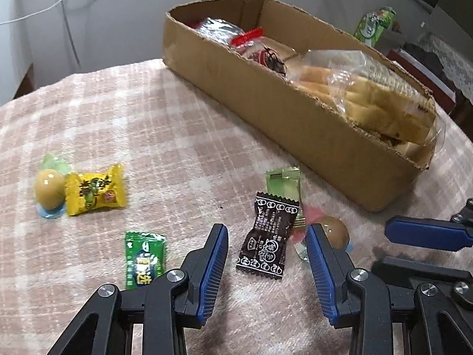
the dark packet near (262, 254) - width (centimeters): 2.2
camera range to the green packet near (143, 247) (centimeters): 11.3
